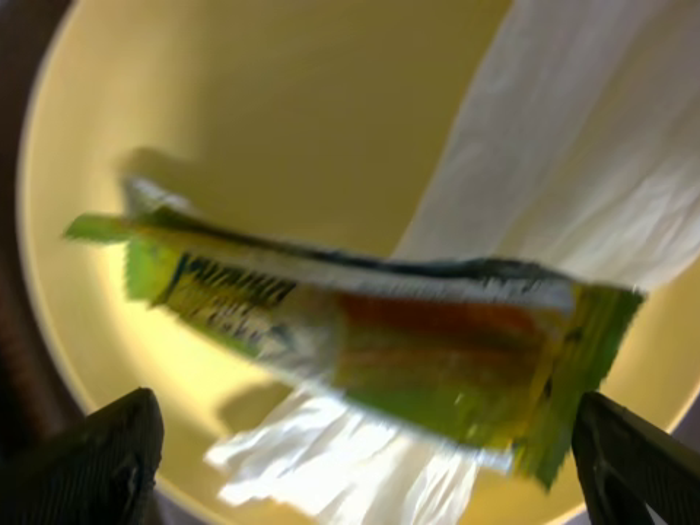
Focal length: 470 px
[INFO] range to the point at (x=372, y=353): 11.3cm
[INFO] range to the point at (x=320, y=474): 13.5cm
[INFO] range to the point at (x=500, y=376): 10.5cm
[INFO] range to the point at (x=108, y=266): 14.3cm
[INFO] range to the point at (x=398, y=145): 13.5cm
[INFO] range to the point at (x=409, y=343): 11.2cm
